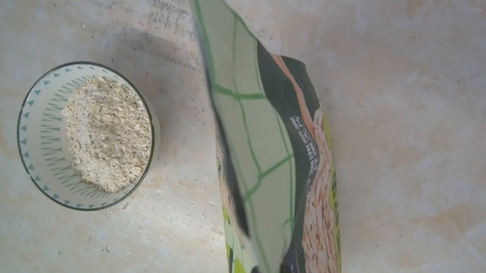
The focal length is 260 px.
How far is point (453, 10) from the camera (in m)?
0.253
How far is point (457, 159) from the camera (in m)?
0.257
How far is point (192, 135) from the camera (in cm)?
27.3
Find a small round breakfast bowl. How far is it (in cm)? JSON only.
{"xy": [41, 133], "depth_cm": 22.4}
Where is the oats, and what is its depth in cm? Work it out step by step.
Location: (106, 133)
Edge pixels: (68, 141), (150, 127)
Apparent size = sqrt((150 - 68)^2 + (141 - 127)^2) = 83 px
Physical size: about 7.9 cm
Distance = focal length * physical size / apparent size = 260 * 7.9 / 83 = 24.7 cm
